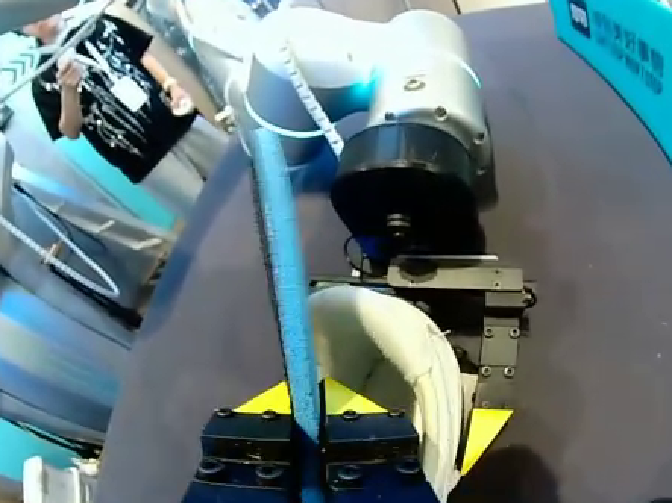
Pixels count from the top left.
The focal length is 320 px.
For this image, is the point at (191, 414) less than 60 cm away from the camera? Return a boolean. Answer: true
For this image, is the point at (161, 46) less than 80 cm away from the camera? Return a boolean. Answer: false
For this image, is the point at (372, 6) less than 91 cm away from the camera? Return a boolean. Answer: false
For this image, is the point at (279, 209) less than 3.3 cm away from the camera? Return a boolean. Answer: false
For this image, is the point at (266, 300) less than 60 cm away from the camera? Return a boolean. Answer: true
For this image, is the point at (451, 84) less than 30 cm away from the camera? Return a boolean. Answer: true
